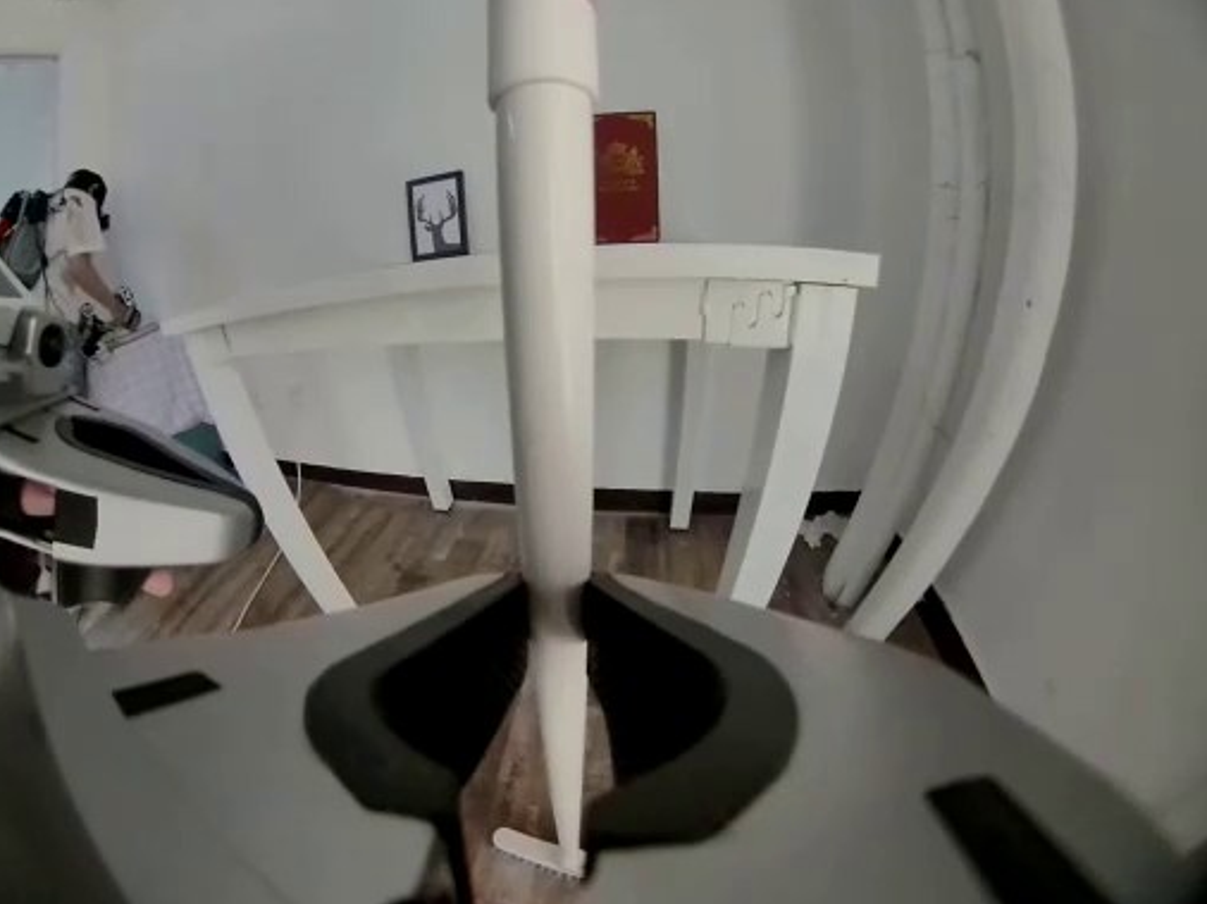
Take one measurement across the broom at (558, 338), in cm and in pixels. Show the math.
Actual span ≈ 2.3 cm
Opposite edges: (504, 338), (595, 338)
Apparent span = 595 - 504 = 91 px
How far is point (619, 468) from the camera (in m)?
0.991
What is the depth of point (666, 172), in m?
0.671
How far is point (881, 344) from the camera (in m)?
0.714
